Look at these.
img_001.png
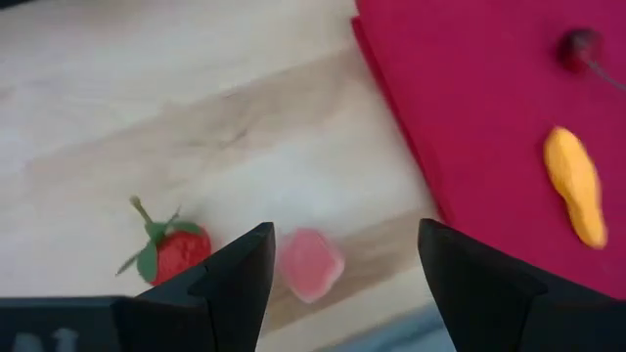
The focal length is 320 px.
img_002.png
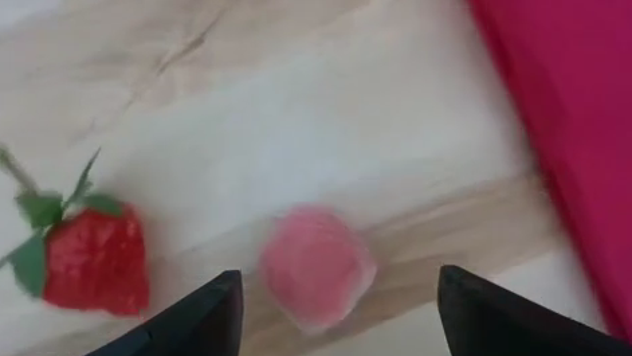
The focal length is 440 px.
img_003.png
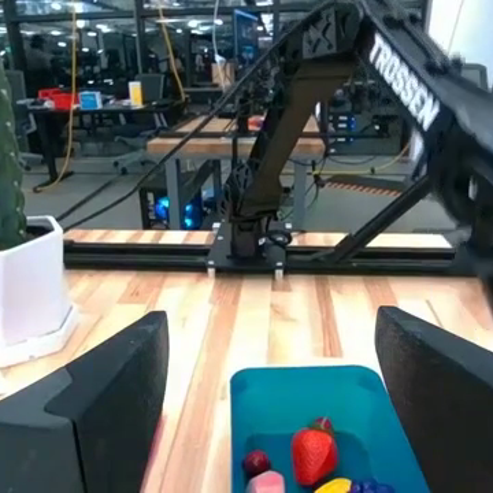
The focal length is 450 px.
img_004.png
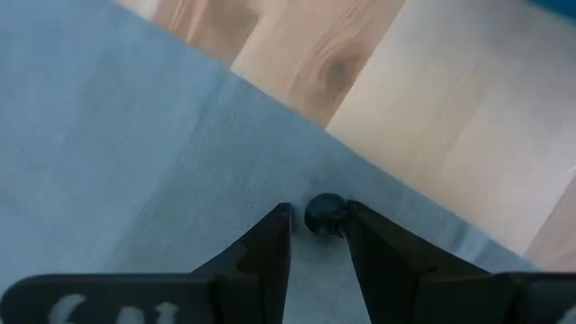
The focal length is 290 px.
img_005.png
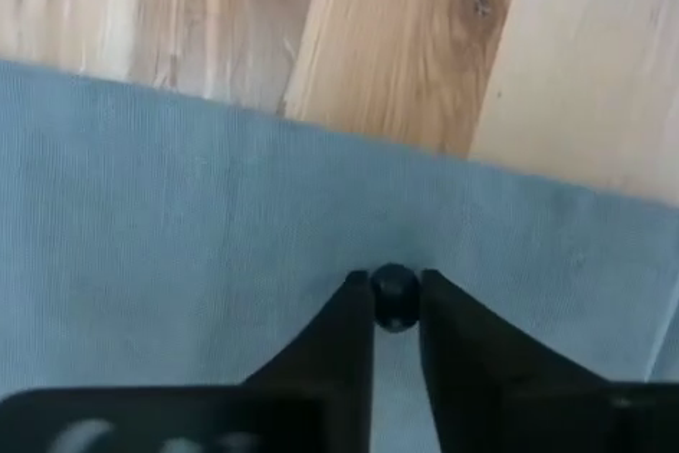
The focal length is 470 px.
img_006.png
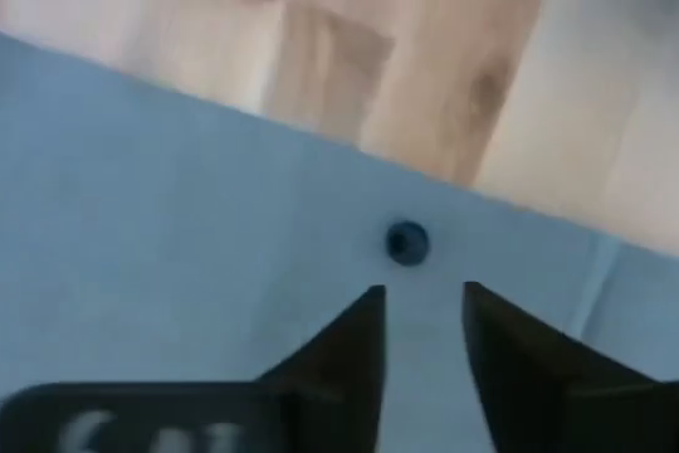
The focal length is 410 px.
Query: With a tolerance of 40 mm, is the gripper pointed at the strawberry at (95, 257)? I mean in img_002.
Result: No.
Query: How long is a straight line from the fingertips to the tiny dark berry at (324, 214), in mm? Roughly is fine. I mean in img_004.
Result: It measures 12 mm.
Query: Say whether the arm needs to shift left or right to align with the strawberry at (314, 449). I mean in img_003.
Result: Easy: right.
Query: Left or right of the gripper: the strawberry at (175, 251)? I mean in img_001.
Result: left
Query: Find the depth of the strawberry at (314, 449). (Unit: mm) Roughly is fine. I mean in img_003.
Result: The strawberry at (314, 449) sits about 352 mm away.
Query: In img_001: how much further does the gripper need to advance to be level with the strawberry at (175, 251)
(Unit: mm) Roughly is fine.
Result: 24 mm or so.
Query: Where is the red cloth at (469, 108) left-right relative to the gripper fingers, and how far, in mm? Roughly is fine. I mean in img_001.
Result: Around 81 mm right.
